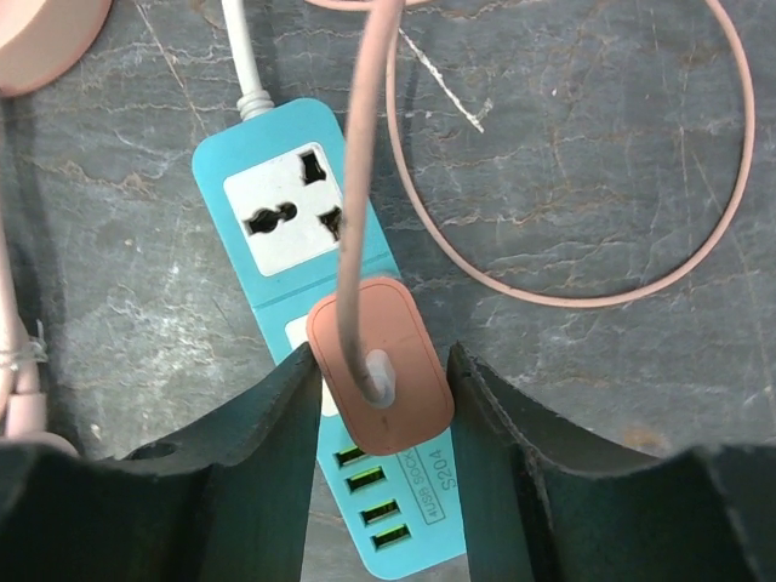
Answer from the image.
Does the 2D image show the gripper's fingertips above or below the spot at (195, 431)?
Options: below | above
above
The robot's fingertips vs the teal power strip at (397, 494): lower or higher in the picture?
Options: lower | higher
higher
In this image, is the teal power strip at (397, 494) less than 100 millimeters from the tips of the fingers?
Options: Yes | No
Yes
